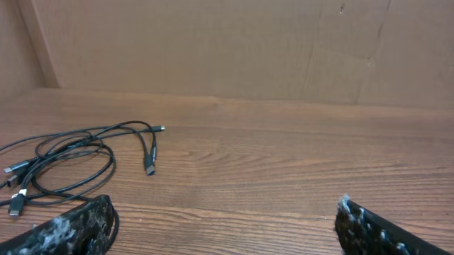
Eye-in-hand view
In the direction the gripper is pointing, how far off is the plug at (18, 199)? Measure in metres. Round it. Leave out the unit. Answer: 0.14
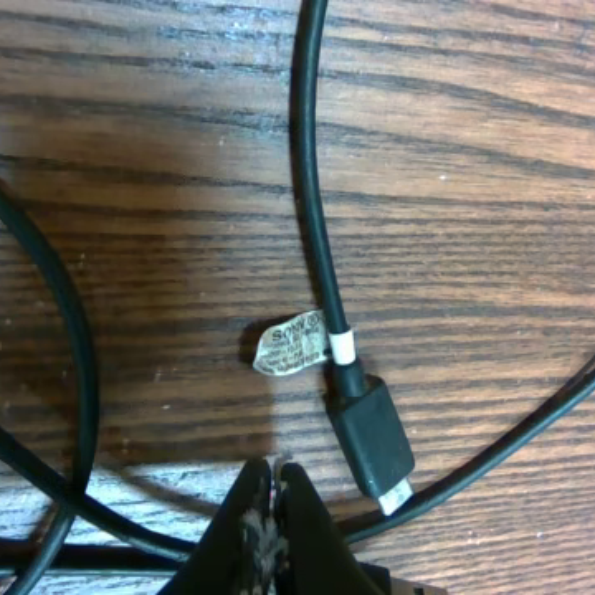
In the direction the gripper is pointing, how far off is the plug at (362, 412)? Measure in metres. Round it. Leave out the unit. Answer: 0.01
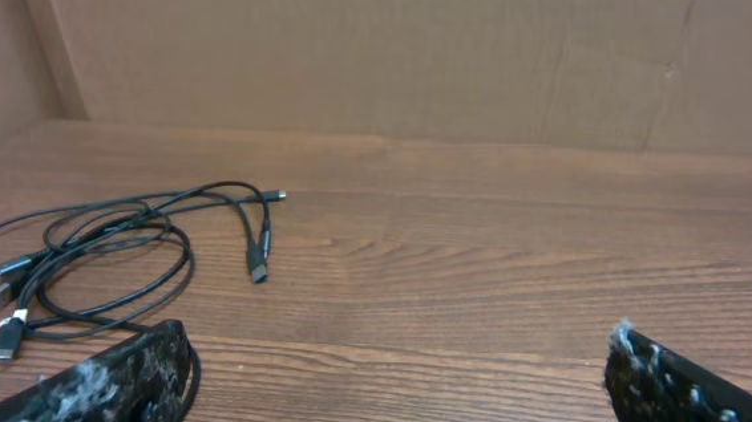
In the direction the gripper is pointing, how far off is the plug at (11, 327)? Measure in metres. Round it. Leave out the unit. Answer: 0.15
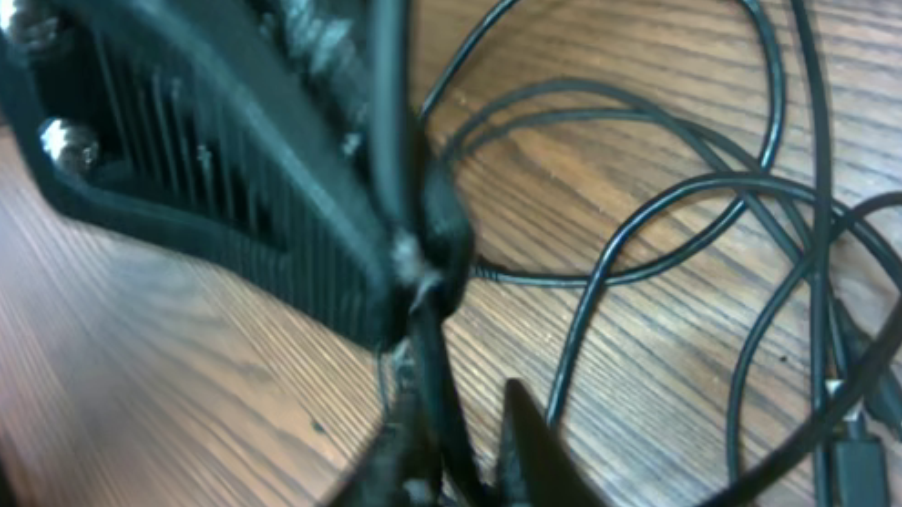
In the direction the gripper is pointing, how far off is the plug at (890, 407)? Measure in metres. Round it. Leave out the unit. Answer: 0.05
